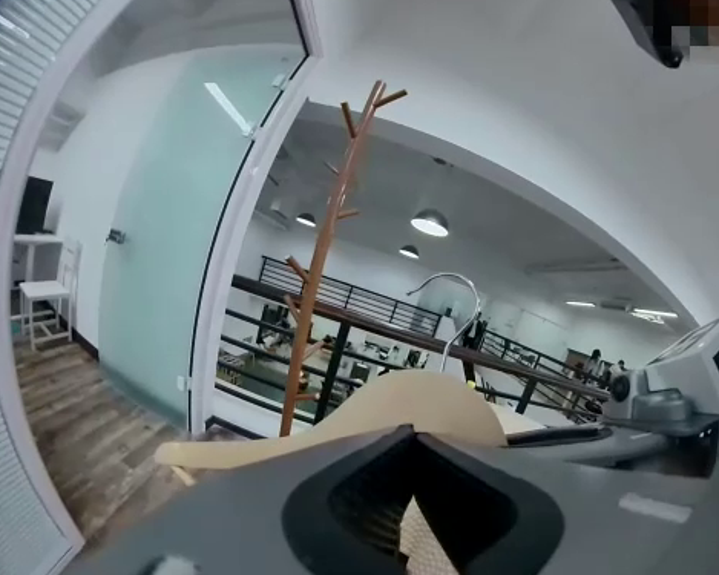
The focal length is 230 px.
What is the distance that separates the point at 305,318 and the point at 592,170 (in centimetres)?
229.1

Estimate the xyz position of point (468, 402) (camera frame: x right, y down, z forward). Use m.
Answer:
(0.061, 0.067, 0.113)

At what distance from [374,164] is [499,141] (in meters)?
3.81

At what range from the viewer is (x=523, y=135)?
4.146ft

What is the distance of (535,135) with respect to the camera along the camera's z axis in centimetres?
125.8

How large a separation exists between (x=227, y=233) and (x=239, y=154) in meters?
0.43

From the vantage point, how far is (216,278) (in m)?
1.23

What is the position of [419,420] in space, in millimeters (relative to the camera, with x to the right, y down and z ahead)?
(31, 74, 112)

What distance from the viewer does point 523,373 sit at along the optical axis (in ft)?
4.15

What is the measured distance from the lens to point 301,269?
1.926 feet

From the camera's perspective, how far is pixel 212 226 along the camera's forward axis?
1181 millimetres

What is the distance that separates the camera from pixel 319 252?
2.006ft

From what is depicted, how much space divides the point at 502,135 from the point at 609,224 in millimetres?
1121

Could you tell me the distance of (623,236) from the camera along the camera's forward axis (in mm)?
1150

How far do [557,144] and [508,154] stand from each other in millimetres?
519

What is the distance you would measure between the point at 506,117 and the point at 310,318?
1860 millimetres

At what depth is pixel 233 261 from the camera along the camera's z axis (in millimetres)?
1321

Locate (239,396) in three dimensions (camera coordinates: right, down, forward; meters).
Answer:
(-0.866, 0.728, 1.490)
